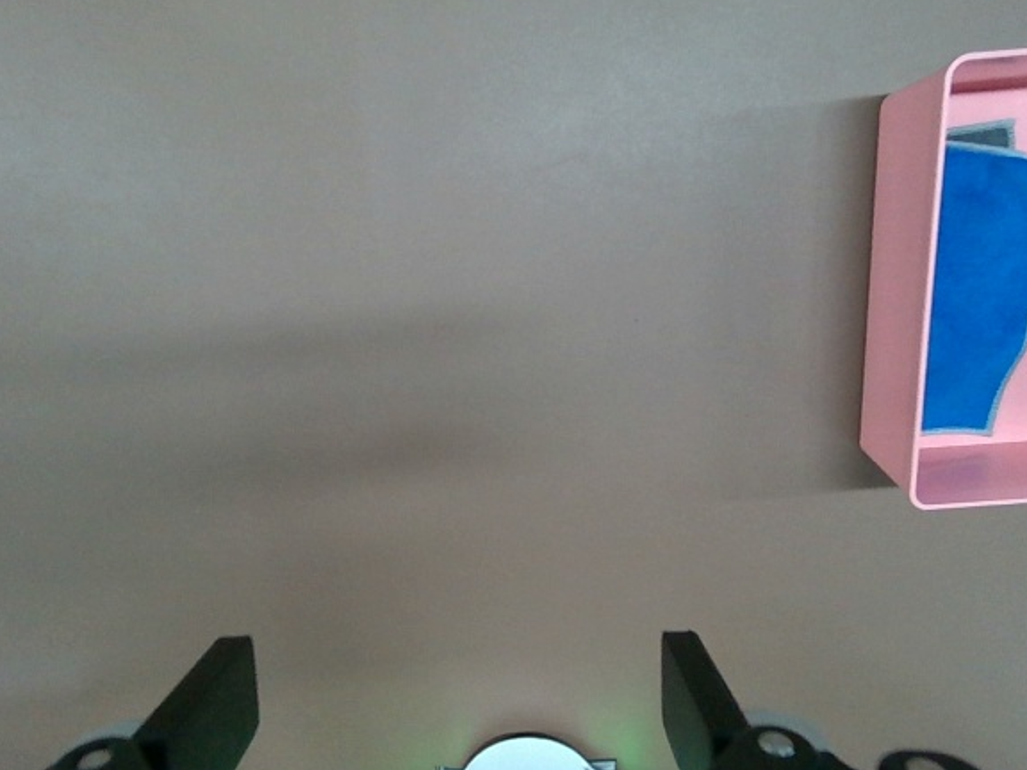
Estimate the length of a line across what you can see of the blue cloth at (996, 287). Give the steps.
Actual span ≈ 23.3 cm
Edges: (983, 432), (1009, 151)
Span in pixels = √((1009 − 983)² + (432 − 151)²) = 282 px
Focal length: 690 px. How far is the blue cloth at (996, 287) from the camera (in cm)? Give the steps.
Distance = focal length × actual span / span in pixels = 690 × 23.3 / 282 = 57.0 cm
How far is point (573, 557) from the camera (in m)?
0.647
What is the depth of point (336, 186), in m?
0.562
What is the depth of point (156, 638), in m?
0.681
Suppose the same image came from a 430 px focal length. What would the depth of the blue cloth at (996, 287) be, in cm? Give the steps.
Distance = focal length × actual span / span in pixels = 430 × 23.3 / 282 = 35.5 cm
